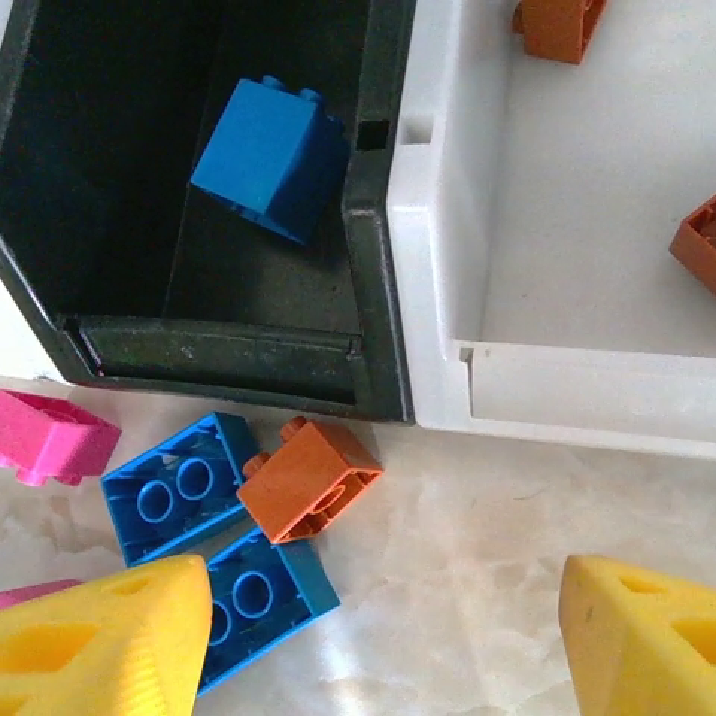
Question: Looking at a transparency of this image from the side where it reads correctly, is the blue lego near x=170, y=498 to the right or left?
Answer: Left.

Question: Nudge the orange-brown brick near x=300, y=488 a little leftward in the picture: are the blue lego near x=170, y=498 and the orange-brown brick near x=300, y=488 then further apart or closer together?
Answer: Closer together.

